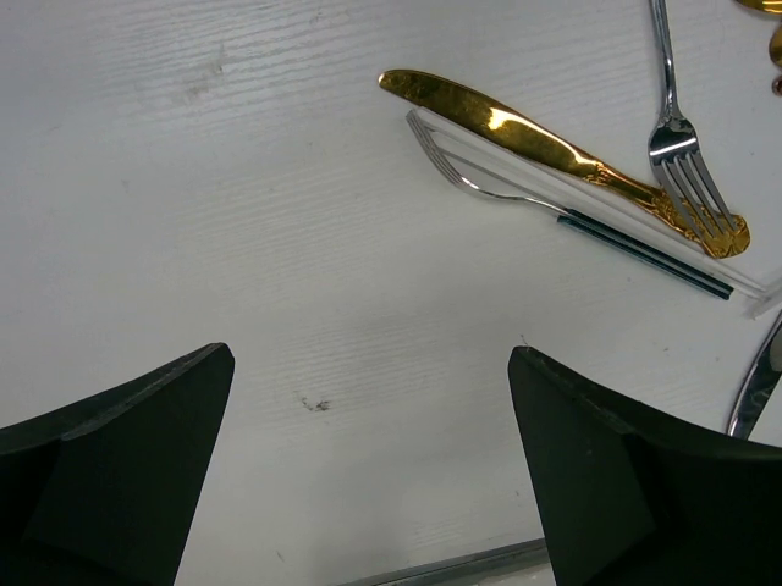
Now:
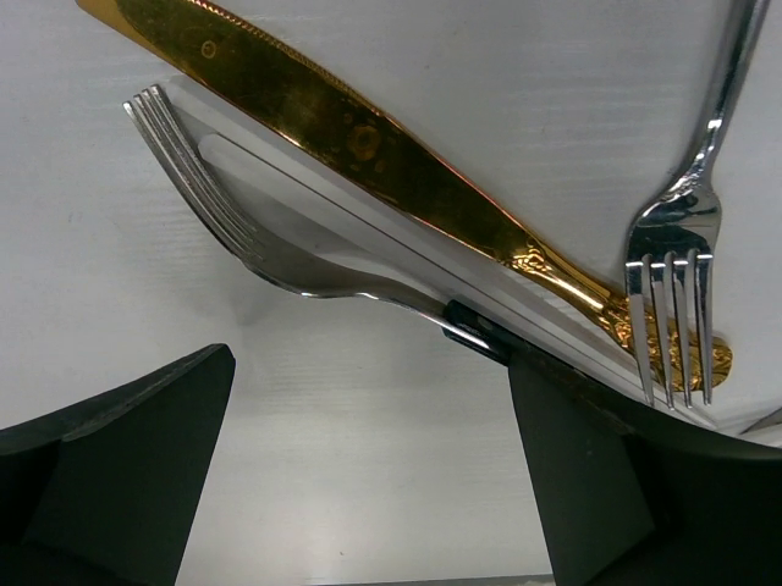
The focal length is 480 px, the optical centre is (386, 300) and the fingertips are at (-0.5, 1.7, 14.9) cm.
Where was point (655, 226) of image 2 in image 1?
[661, 144]
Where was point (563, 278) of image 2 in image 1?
[622, 185]
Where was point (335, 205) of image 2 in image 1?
[495, 158]
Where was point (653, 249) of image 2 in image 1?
[665, 156]
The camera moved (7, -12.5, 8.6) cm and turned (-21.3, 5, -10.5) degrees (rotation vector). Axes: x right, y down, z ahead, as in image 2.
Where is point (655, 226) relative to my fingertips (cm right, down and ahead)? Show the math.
In image 1: (661, 144)
Lens distortion: small
With the camera's turn undone = (661, 144) rotated by (21.3, -5, 10.5) degrees = (698, -12)
Disparity in y = -12 - 226 = -238 px
Pixels from centre = -12 - 300 = -312 px
Depth = (focal length × move down - pixels from centre × move ahead) / disparity = (480 × (-12.5) - (-312) × 8.6) / (-238) = (-6000 - (-2683.2)) / (-238) = -3316.8 / (-238) = 13.9 cm
Right of the camera = (x - centre x) × depth / focal length = (655 - 386) × 13.9 / 480 = 7.8 cm
Down from the camera = (y - centre y) × depth / focal length = (226 - 300) × 13.9 / 480 = -2.1 cm
From the fingertips = (right, down, depth) - fingertips = (7.8, -2.1, 13.9) - (-0.5, 1.7, 14.9) = (8.3, -3.8, -1.0) cm
Would closing now pinch that exact spot? no
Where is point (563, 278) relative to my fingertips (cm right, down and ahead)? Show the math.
In image 1: (622, 185)
Lens distortion: small
With the camera's turn undone = (622, 185) rotated by (21.3, -5, 10.5) degrees = (640, 29)
Disparity in y = 29 - 278 = -249 px
Pixels from centre = 29 - 300 = -271 px
Depth = (focal length × move down - pixels from centre × move ahead) / disparity = (480 × (-12.5) - (-271) × 8.6) / (-249) = (-6000 - (-2330.6)) / (-249) = -3669.4 / (-249) = 14.7 cm
Right of the camera = (x - centre x) × depth / focal length = (563 - 386) × 14.7 / 480 = 5.4 cm
Down from the camera = (y - centre y) × depth / focal length = (278 - 300) × 14.7 / 480 = -0.7 cm
From the fingertips = (right, down, depth) - fingertips = (5.4, -0.7, 14.7) - (-0.5, 1.7, 14.9) = (5.9, -2.4, -0.2) cm
Would closing now pinch that exact spot? no
